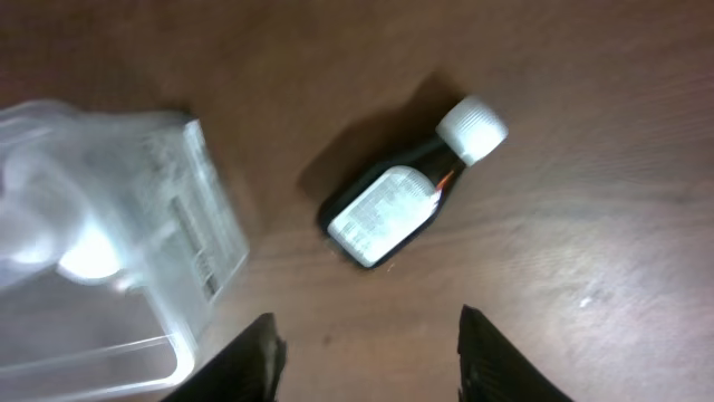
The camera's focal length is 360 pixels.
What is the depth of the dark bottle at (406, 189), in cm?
19.3
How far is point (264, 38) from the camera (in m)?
0.21
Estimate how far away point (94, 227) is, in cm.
14.5
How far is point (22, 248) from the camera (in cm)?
13.3
